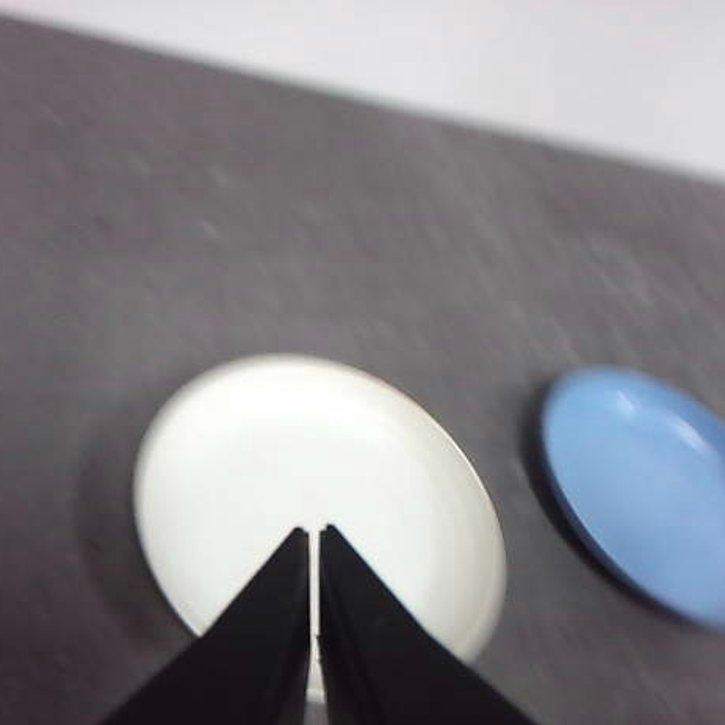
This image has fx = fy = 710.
the white plate at pixel (320, 498) approach depth from the jaw tips = 0.253 metres
